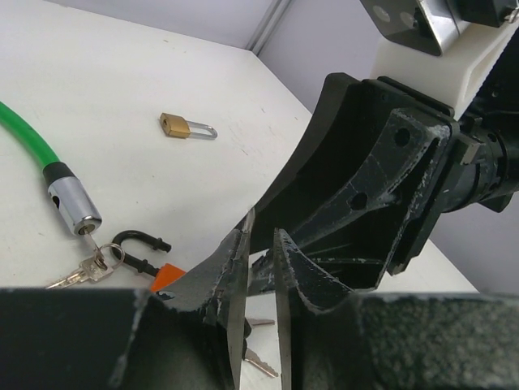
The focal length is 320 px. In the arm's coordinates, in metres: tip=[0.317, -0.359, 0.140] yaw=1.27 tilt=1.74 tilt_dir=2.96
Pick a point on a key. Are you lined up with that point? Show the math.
Key: at (251, 357)
Spot straight below the gripper: (165, 341)
Gap right in the image: about 0.067 m
Gap up in the image: about 0.007 m (measured parallel to the ground, though from here the point appears below the landing spot)
Image right, in the arm's axes = (cos(yaw), sin(yaw)) = (cos(1.27), sin(1.27)) = (0.296, 0.955)
Image up, in the arm's axes = (-sin(yaw), cos(yaw)) = (-0.955, 0.296)
Move = gap right * image right + gap up * image up = 0.067 * (0.296, 0.955) + 0.007 * (-0.955, 0.296) = (0.013, 0.066) m
New position = tip + move = (0.317, -0.359) + (0.013, 0.066) = (0.330, -0.293) m
Distance to move = sqrt(0.013^2 + 0.066^2) = 0.067 m
Lined up (within 0.02 m)? 0.067 >= 0.02, so no
